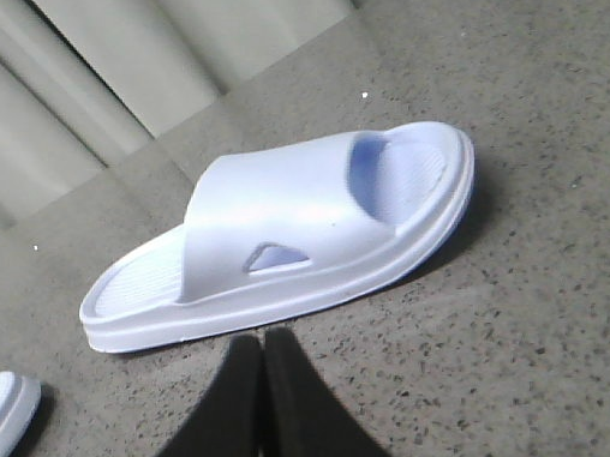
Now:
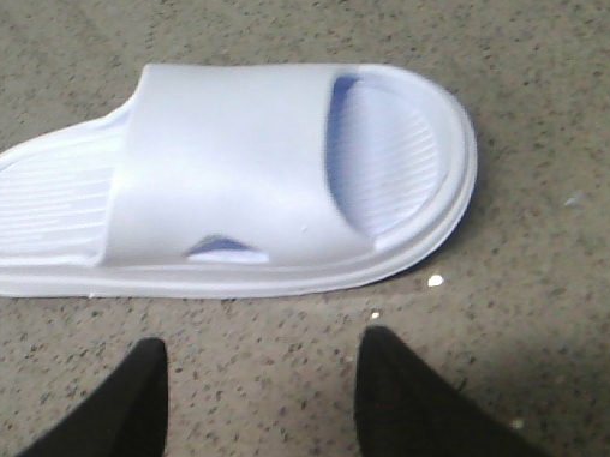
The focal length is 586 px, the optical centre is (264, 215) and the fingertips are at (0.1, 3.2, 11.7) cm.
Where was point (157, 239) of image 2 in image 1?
[222, 256]
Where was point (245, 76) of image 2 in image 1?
[285, 150]
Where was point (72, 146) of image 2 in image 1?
[173, 244]
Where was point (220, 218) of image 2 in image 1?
[267, 229]
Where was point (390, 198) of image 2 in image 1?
[412, 206]
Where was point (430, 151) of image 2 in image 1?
[438, 162]
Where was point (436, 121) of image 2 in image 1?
[441, 142]
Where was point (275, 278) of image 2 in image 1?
[322, 285]
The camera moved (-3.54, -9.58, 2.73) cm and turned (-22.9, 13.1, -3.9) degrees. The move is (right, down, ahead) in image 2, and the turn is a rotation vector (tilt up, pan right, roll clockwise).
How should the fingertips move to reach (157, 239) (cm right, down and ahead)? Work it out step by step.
Match in image 1: (222, 256)
Lens distortion: small
Without the rotation = (222, 256) rotated by (22.9, -13.1, 3.9) degrees = (80, 1)
Disparity in y = 1 - 239 = -238 px
Pixels from centre = 1 - 215 = -214 px
Depth = (focal length * move down - pixels from centre * move ahead) / disparity = (586 * (-9.58) - (-214) * 2.73) / (-238) = (-5613.88 - (-584.22)) / (-238) = -5029.66 / (-238) = 21.1 cm
Right of the camera = (x - centre x) * depth / focal length = (157 - 264) * 21.1 / 586 = -3.9 cm
Down from the camera = (y - centre y) * depth / focal length = (239 - 215) * 21.1 / 586 = 0.9 cm
Offset = (right, down, depth) - fingertips = (-3.9, 0.9, 21.1) - (0.1, 3.2, 11.7) = (-4.0, -2.3, 9.4) cm
Between the fingers? no
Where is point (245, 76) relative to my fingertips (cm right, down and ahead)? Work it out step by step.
Match in image 1: (285, 150)
Lens distortion: small
Without the rotation = (285, 150) rotated by (22.9, -13.1, 3.9) degrees = (155, -121)
Disparity in y = -121 - 76 = -197 px
Pixels from centre = -121 - 215 = -336 px
Depth = (focal length * move down - pixels from centre * move ahead) / disparity = (586 * (-9.58) - (-336) * 2.73) / (-197) = (-5613.88 - (-917.28)) / (-197) = -4696.6 / (-197) = 23.8 cm
Right of the camera = (x - centre x) * depth / focal length = (245 - 264) * 23.8 / 586 = -0.8 cm
Down from the camera = (y - centre y) * depth / focal length = (76 - 215) * 23.8 / 586 = -5.6 cm
Offset = (right, down, depth) - fingertips = (-0.8, -5.6, 23.8) - (0.1, 3.2, 11.7) = (-0.9, -8.8, 12.1) cm
Between the fingers? no
